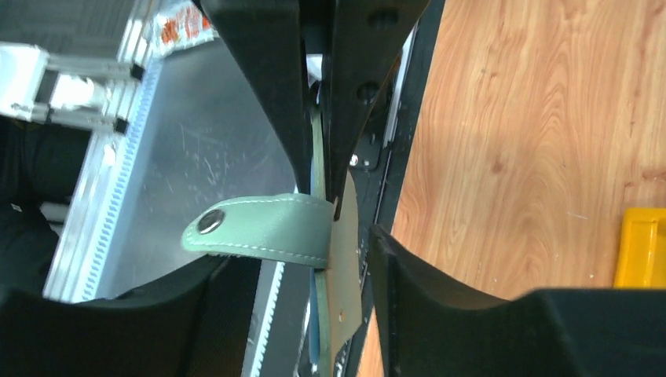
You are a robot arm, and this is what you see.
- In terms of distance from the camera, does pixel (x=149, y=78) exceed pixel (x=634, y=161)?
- yes
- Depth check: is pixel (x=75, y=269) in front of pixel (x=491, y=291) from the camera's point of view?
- no
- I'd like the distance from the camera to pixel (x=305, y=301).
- Its depth is about 48.0 centimetres.
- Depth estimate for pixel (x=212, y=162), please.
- I'd say 57.1 centimetres.
